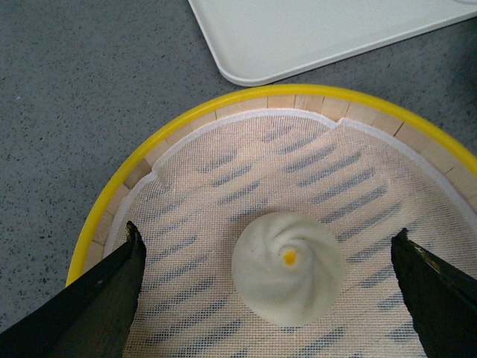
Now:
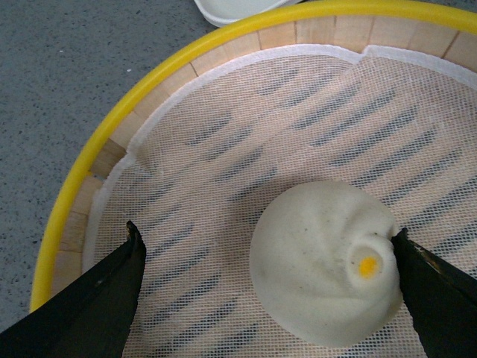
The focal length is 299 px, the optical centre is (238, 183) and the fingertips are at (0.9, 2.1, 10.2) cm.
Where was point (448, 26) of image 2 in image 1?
[397, 117]
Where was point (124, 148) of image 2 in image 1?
[151, 166]
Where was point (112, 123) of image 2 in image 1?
[148, 146]
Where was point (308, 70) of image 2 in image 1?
[297, 128]
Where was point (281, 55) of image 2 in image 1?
[279, 114]
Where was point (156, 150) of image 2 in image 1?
[172, 171]
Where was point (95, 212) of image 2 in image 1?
[119, 214]
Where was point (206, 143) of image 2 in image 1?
[213, 172]
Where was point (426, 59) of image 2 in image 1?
[380, 133]
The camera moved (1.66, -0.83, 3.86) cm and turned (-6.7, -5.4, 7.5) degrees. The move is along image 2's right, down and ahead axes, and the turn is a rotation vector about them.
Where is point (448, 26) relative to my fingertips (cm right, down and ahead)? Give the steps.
Same point in image 1: (397, 117)
Lens distortion: small
With the camera's turn undone = (397, 117) rotated by (6.7, 5.4, -7.5) degrees = (429, 50)
Shift in y = 50 - 26 = 24 px
Pixels from centre = 50 - 183 = -133 px
Depth = (focal length * move down - pixels from centre * move ahead) / shift = (299 * (-0.83) - (-133) * 3.86) / 24 = (-248.17 - (-513.38)) / 24 = 265.21 / 24 = 11.1 cm
Right of the camera = (x - centre x) * depth / focal length = (448 - 238) * 11.1 / 299 = 7.8 cm
Down from the camera = (y - centre y) * depth / focal length = (26 - 183) * 11.1 / 299 = -5.8 cm
Offset = (right, down, depth) - fingertips = (7.8, -5.8, 11.1) - (0.9, 2.1, 10.2) = (6.9, -7.9, 0.9) cm
Is that point where the fingertips would close? no
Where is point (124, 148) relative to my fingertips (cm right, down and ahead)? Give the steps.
Same point in image 1: (151, 166)
Lens distortion: small
With the camera's turn undone = (151, 166) rotated by (6.7, 5.4, -7.5) degrees = (176, 141)
Shift in x = 176 - 124 = 52 px
Pixels from centre = 176 - 238 = -62 px
Depth = (focal length * move right - pixels from centre * move ahead) / shift = (299 * 1.66 - (-62) * 3.86) / 52 = (496.34 - (-239.32)) / 52 = 735.66 / 52 = 14.1 cm
Right of the camera = (x - centre x) * depth / focal length = (124 - 238) * 14.1 / 299 = -5.4 cm
Down from the camera = (y - centre y) * depth / focal length = (148 - 183) * 14.1 / 299 = -1.7 cm
Offset = (right, down, depth) - fingertips = (-5.4, -1.7, 14.1) - (0.9, 2.1, 10.2) = (-6.3, -3.8, 3.9) cm
Is that point where the fingertips would close? no
